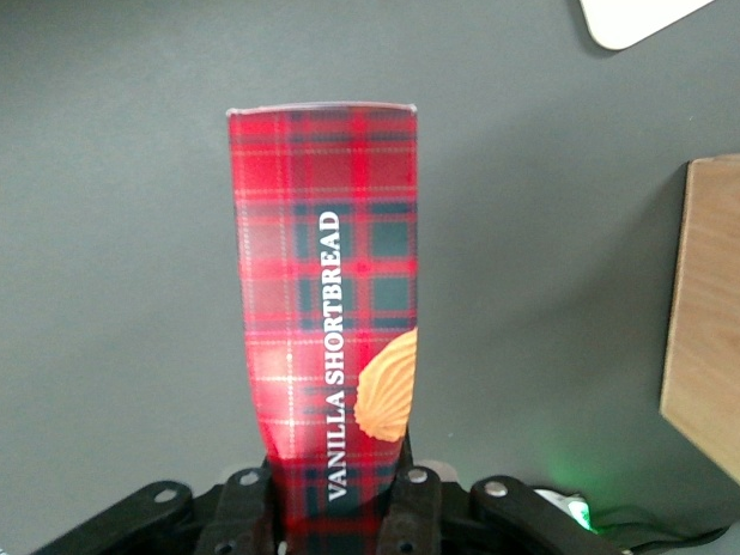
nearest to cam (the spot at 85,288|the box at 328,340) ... The box at 328,340.
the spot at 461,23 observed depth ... 47.3 cm.
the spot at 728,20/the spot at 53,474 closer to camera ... The spot at 728,20.
